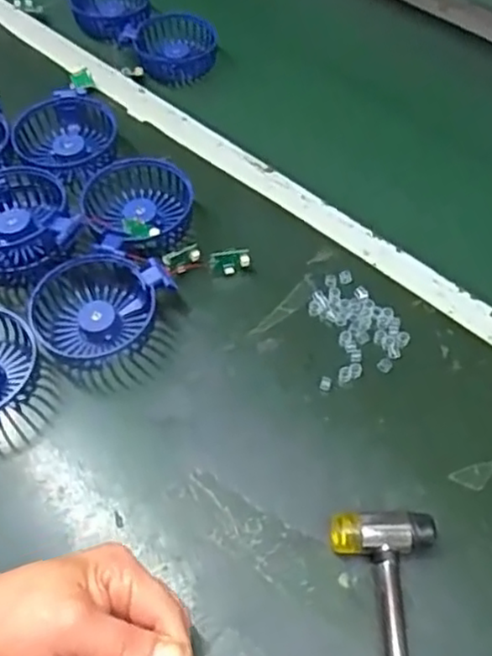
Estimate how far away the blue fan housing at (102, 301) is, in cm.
50.8
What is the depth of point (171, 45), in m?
0.720
